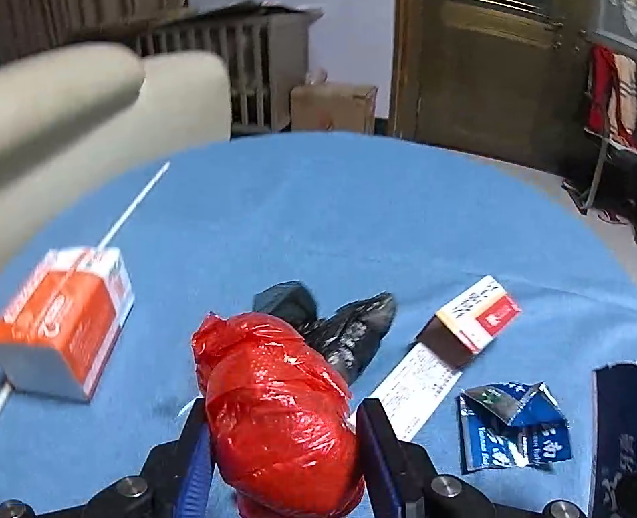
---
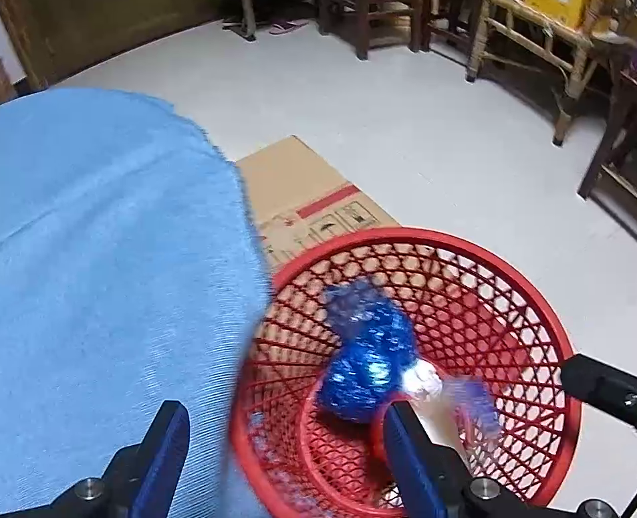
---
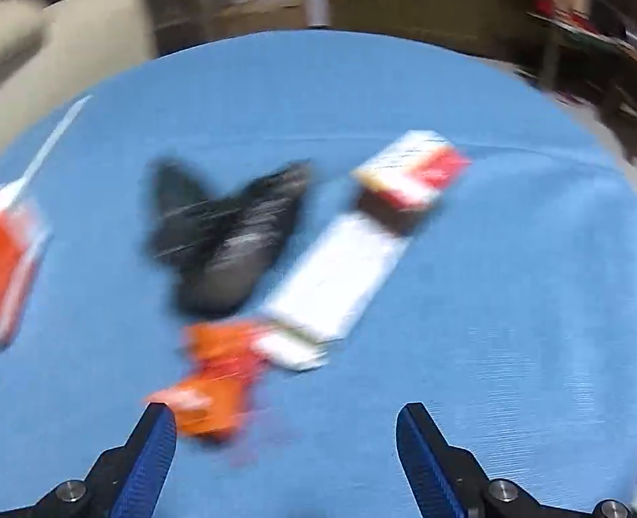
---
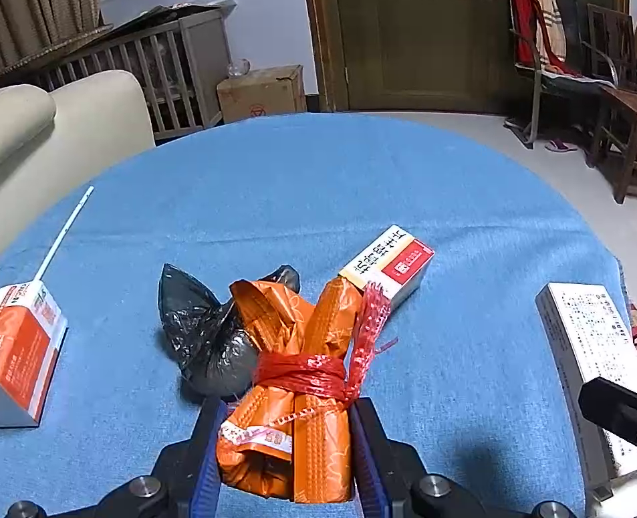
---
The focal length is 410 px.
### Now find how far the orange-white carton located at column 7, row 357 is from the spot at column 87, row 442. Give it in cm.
about 10.0 centimeters

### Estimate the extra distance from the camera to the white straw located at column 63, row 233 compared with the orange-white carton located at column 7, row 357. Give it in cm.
about 28.4 centimeters

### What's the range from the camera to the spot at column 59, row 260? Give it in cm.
about 49.3 centimeters

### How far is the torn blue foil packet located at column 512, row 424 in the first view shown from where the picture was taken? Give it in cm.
about 26.7 centimeters

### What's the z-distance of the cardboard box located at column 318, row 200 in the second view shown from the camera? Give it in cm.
about 53.5 centimeters

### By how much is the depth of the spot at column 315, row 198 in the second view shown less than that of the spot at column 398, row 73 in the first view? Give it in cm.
189.9 centimeters

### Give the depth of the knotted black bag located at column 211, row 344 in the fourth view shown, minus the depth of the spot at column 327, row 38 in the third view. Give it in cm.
-38.8 centimeters

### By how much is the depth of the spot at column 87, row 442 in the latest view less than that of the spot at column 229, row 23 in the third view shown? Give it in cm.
170.6 centimeters

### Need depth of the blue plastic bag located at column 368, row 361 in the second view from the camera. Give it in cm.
about 31.4 centimeters

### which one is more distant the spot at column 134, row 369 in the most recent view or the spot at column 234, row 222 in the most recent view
the spot at column 234, row 222 in the most recent view

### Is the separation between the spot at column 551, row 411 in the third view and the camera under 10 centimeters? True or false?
false

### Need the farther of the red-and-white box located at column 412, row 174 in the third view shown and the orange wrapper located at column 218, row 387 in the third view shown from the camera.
the red-and-white box

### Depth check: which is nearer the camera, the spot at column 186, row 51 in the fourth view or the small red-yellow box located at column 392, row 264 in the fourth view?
the small red-yellow box located at column 392, row 264 in the fourth view

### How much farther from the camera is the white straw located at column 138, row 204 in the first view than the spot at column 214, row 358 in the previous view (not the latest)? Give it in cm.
36.3 centimeters

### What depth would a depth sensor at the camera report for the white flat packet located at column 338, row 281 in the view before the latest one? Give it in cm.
about 25.7 centimeters

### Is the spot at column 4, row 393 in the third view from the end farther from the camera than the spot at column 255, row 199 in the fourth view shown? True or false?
false

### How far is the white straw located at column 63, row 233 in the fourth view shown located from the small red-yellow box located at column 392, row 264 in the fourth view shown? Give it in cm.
about 50.1 centimeters

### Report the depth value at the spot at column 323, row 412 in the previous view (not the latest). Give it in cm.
about 21.6 centimeters

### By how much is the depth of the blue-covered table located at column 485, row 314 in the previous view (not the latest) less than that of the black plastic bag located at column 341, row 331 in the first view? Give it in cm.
5.3 centimeters

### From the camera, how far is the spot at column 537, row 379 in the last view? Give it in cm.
about 28.6 centimeters

